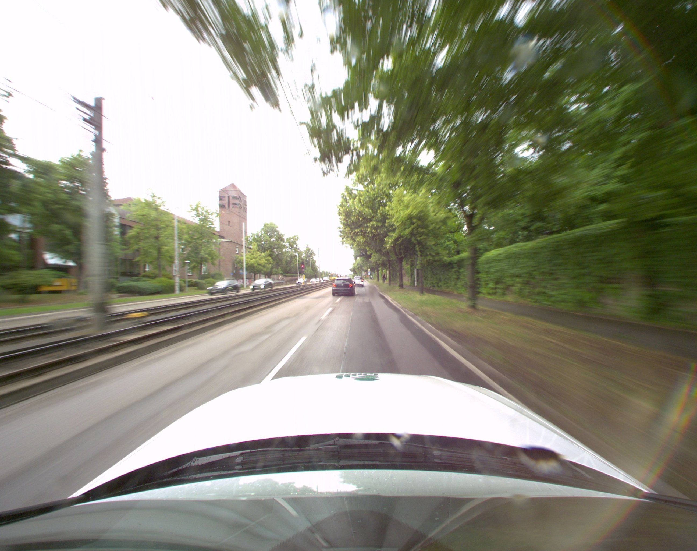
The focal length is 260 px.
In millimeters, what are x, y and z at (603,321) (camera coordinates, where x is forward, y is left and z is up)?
(6939, -6666, -1245)

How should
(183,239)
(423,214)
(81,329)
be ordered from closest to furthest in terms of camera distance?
(81,329)
(423,214)
(183,239)

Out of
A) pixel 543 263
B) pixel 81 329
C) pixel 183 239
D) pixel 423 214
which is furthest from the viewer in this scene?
pixel 183 239

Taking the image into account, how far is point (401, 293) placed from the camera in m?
17.6

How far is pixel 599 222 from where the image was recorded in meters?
8.19

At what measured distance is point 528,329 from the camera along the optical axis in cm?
606

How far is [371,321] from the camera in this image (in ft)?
28.4

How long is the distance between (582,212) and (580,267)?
7655mm

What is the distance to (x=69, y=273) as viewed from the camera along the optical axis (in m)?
28.4

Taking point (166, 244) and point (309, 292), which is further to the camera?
point (166, 244)

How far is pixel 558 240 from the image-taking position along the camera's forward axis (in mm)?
9374

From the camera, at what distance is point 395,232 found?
18624 mm

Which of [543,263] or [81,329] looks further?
[543,263]

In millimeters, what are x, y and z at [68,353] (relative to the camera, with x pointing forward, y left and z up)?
(5872, 6421, -1757)

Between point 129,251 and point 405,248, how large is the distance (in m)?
31.0

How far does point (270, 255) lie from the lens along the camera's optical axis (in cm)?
6448

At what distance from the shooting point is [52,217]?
21.2m

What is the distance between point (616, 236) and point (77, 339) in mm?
15333

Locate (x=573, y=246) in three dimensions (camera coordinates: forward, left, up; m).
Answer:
(8.88, -7.50, 0.93)

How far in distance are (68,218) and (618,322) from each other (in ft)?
116

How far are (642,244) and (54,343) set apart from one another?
14.3 metres

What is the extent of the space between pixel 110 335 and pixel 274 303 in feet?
23.3

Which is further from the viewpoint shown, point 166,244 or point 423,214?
point 166,244
